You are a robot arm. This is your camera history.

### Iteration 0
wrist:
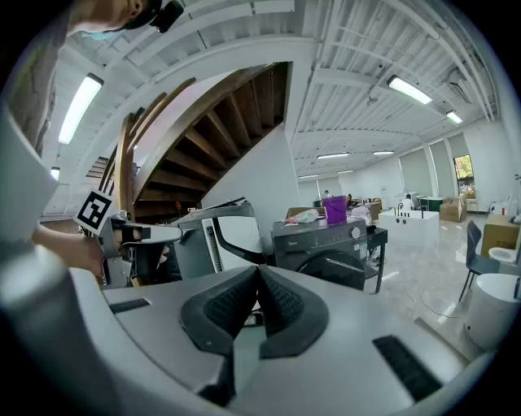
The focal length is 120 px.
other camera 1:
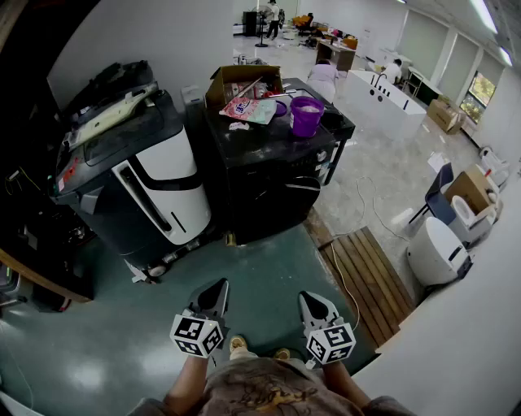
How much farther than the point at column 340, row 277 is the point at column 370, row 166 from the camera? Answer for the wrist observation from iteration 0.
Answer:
3.23 m.

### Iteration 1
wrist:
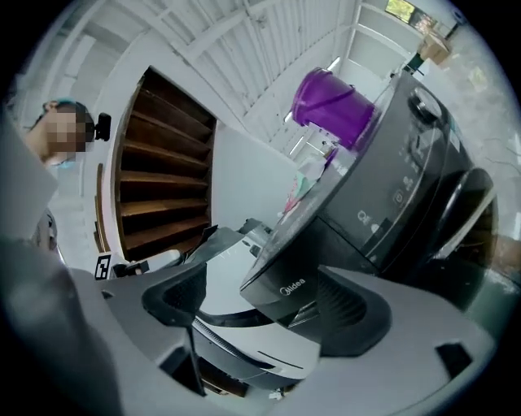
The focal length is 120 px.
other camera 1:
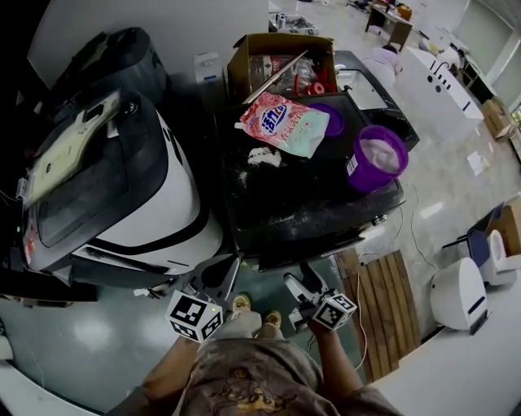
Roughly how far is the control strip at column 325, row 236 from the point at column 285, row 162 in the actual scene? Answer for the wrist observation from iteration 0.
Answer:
1.72 m.
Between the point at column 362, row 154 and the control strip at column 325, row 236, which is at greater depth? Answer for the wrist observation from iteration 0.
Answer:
The point at column 362, row 154.
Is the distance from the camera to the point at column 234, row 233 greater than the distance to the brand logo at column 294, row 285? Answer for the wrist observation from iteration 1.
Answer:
Yes.
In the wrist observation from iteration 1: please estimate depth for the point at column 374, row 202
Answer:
0.12 m.
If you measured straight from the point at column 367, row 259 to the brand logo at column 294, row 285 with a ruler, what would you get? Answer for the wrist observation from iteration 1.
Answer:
0.11 m.
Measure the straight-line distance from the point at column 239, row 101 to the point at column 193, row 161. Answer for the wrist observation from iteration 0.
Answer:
0.91 m.
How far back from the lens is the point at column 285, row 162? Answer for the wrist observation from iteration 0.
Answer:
2.08 m.
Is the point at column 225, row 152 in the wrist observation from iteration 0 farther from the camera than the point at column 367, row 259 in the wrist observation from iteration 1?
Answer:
Yes.
